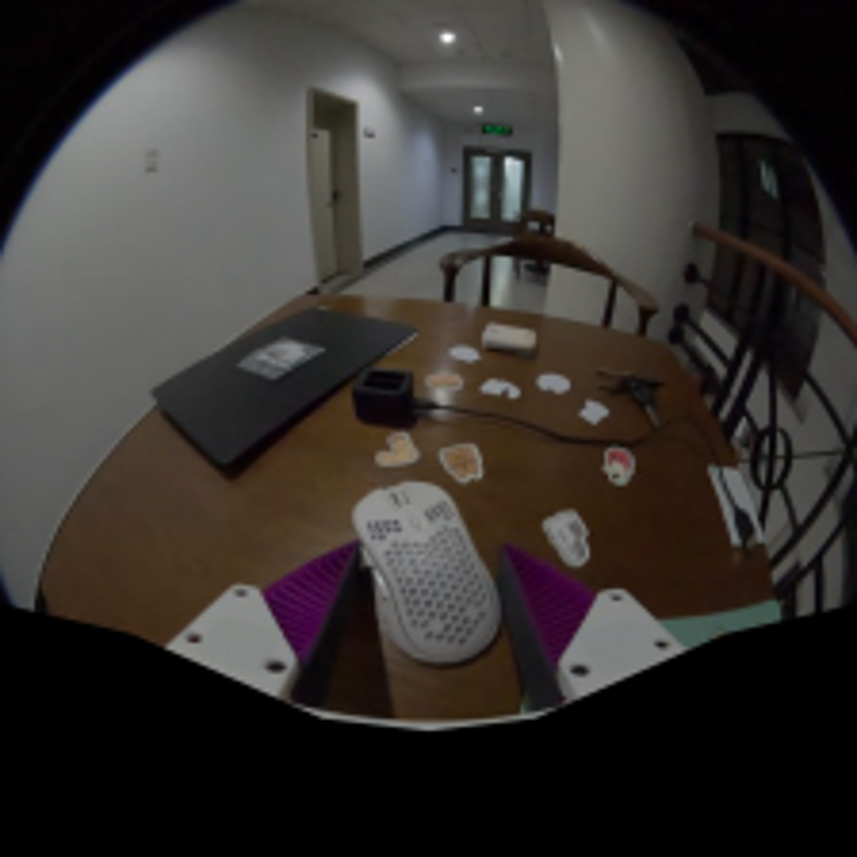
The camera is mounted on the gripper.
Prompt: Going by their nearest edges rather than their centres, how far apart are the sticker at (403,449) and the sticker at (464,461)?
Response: roughly 1.8 cm

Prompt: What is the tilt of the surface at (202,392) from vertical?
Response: roughly 87°

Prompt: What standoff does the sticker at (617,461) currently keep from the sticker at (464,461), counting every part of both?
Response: roughly 11.0 cm

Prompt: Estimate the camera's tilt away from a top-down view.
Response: roughly 50°

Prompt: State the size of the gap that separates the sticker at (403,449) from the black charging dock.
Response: roughly 1.1 cm

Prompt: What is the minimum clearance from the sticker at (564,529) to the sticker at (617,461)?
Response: roughly 5.3 cm

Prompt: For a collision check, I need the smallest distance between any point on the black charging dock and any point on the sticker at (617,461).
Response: roughly 17.8 cm

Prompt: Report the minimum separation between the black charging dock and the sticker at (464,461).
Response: roughly 4.3 cm

